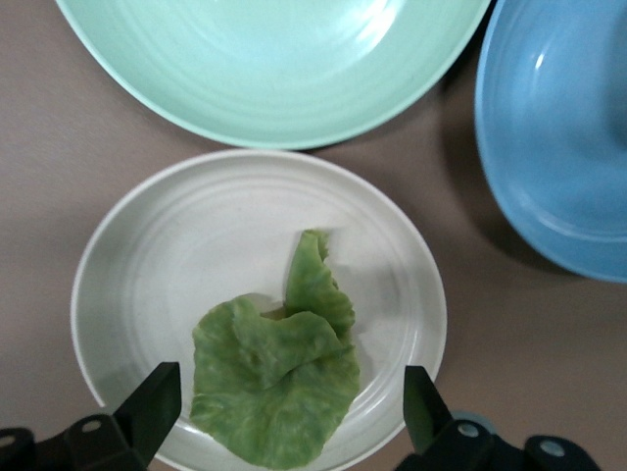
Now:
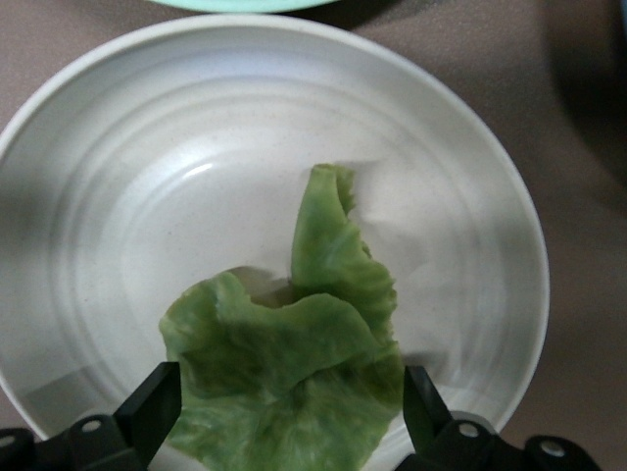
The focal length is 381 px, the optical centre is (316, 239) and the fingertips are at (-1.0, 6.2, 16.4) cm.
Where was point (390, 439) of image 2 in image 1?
[349, 418]
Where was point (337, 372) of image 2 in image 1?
[314, 366]
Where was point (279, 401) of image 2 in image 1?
[274, 387]
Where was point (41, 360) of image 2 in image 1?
[105, 356]
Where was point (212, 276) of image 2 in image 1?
[231, 299]
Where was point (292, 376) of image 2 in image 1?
[283, 368]
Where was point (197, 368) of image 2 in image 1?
[218, 363]
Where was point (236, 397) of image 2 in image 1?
[243, 384]
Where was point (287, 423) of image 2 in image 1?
[277, 404]
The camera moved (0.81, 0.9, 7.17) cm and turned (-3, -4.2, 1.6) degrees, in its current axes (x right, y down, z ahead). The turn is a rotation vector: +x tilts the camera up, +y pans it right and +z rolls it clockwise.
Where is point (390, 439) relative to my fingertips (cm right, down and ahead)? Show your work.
In image 1: (349, 418)
Lens distortion: small
Corrected for the turn = (349, 418) rotated by (3, 4.2, -1.6) degrees = (381, 394)
Disparity in y = 394 - 439 = -45 px
Pixels from centre = 394 - 239 = 155 px
Depth = (focal length * move down - pixels from centre * move ahead) / disparity = (381 * 0.9 - 155 * 7.17) / (-45) = (342.9 - 1111.35) / (-45) = -768.45 / (-45) = 17.1 cm
Right of the camera = (x - centre x) * depth / focal length = (390 - 316) * 17.1 / 381 = 3.3 cm
Down from the camera = (y - centre y) * depth / focal length = (439 - 239) * 17.1 / 381 = 9.0 cm
From the fingertips = (right, down, depth) - fingertips = (3.3, 9.0, 17.1) - (-1.0, 6.2, 16.4) = (4.3, 2.8, 0.7) cm
Would the fingertips close on that exact spot? no
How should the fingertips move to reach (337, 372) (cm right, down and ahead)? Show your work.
In image 1: (314, 366)
Lens distortion: small
Corrected for the turn = (314, 366) rotated by (3, 4.2, -1.6) degrees = (345, 344)
Disparity in y = 344 - 372 = -28 px
Pixels from centre = 344 - 239 = 105 px
Depth = (focal length * move down - pixels from centre * move ahead) / disparity = (381 * 0.9 - 105 * 7.17) / (-28) = (342.9 - 752.85) / (-28) = -409.95 / (-28) = 14.6 cm
Right of the camera = (x - centre x) * depth / focal length = (337 - 316) * 14.6 / 381 = 0.8 cm
Down from the camera = (y - centre y) * depth / focal length = (372 - 239) * 14.6 / 381 = 5.1 cm
From the fingertips = (right, down, depth) - fingertips = (0.8, 5.1, 14.6) - (-1.0, 6.2, 16.4) = (1.8, -1.1, -1.8) cm
Would the fingertips close on that exact spot? maybe
